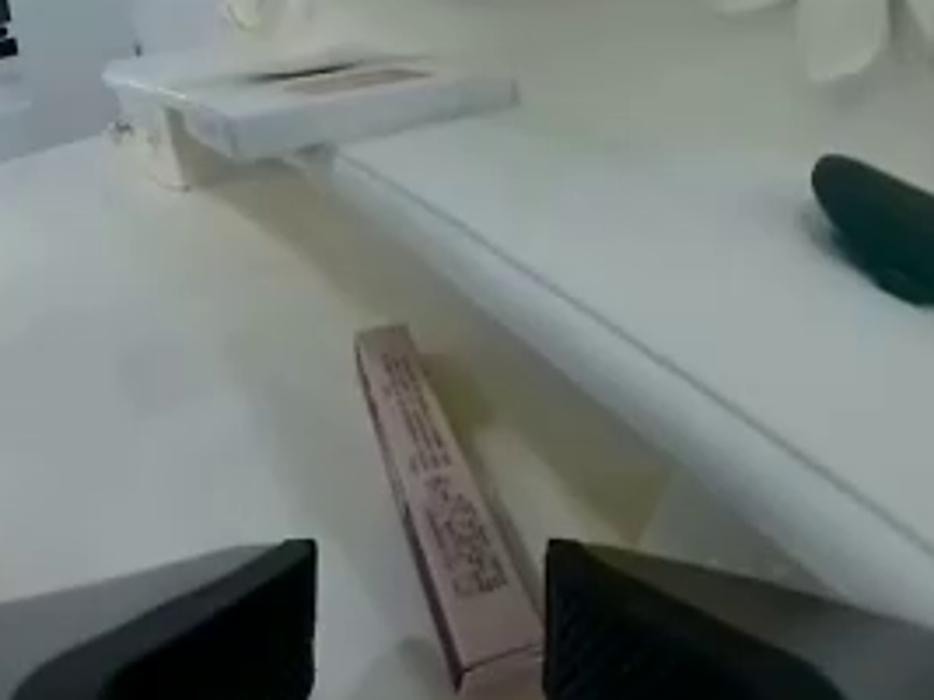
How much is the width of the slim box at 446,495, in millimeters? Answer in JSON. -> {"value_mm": 23}
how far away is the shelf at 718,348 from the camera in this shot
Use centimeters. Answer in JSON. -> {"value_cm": 7.7}
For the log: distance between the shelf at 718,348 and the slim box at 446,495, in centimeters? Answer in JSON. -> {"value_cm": 8.5}
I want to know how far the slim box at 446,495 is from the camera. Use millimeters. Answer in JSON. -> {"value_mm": 136}
